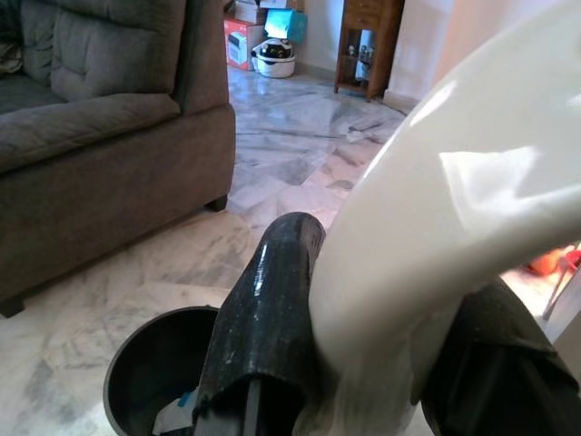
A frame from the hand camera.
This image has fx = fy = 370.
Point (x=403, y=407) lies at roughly 68 mm from the camera.
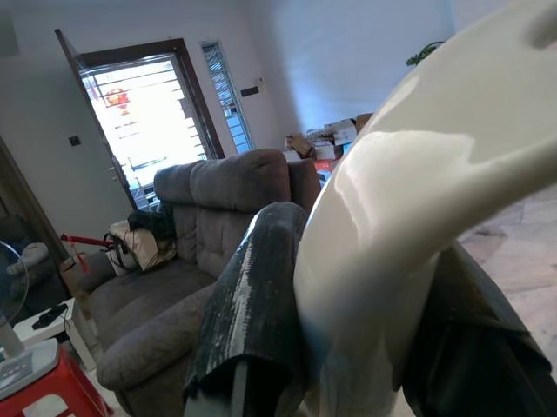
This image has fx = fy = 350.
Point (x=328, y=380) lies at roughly 62 mm from the camera.
